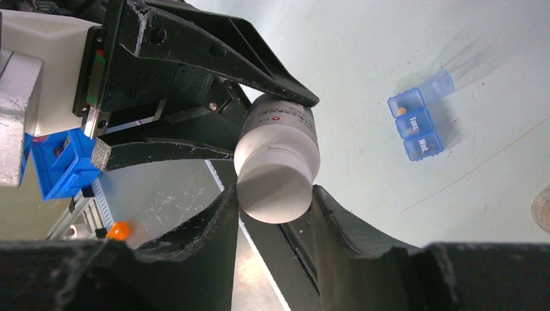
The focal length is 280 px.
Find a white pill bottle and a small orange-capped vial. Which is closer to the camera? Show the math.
White pill bottle: at (277, 157), depth ≈ 13.1 cm
Small orange-capped vial: at (119, 232), depth ≈ 63.7 cm
Compare the depths: 13.1 < 63.7
Answer: white pill bottle
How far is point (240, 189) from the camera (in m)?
0.136
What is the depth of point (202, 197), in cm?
53.1
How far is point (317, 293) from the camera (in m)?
0.407
